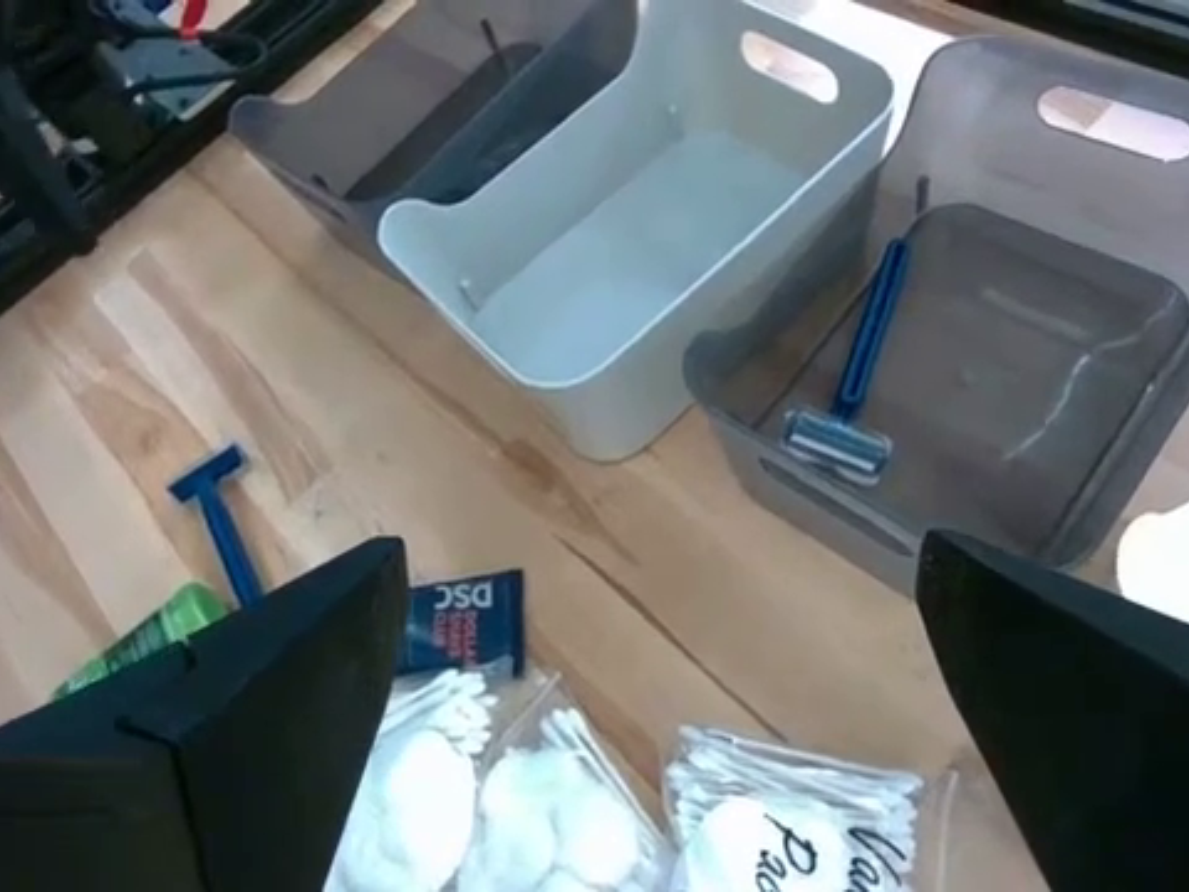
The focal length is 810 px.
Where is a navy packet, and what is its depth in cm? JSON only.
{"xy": [464, 615], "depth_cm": 33.3}
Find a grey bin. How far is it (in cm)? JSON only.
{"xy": [1096, 249], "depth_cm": 34.8}
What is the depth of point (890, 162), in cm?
33.6
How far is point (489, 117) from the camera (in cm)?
36.6
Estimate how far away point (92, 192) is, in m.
0.519
